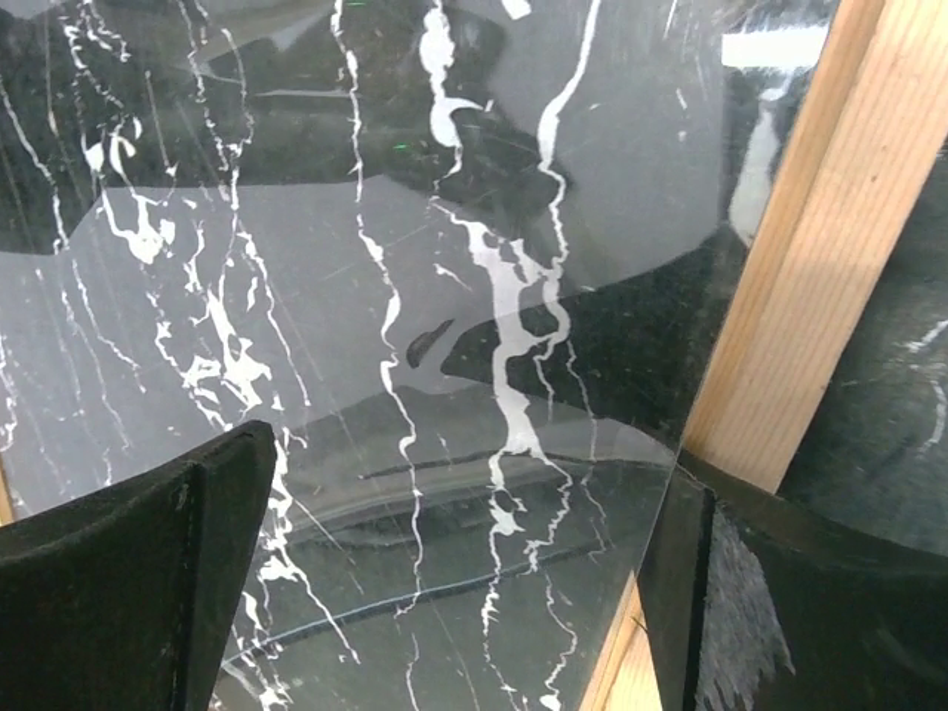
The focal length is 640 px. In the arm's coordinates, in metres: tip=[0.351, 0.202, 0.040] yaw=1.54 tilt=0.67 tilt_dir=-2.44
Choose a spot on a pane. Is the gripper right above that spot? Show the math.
Pane: at (362, 221)
Spot straight below the gripper: (489, 396)
Error right in the image ≈ -0.036 m
Error up in the image ≈ 0.043 m
Image right, in the arm's axes = (cos(yaw), sin(yaw)) = (cos(1.54), sin(1.54)) = (0.031, 1.000)
Image up, in the arm's axes = (-sin(yaw), cos(yaw)) = (-1.000, 0.031)
Move = error right × image right + error up × image up = -0.036 × (0.031, 1.000) + 0.043 × (-1.000, 0.031) = (-0.044, -0.035) m
Goal = tip + move = (0.351, 0.202) + (-0.044, -0.035) = (0.307, 0.167) m
Length of the move = √((-0.044)² + (-0.035)²) = 0.056 m
Lined up (within 0.02 m)? 0.056 ≥ 0.02, so no
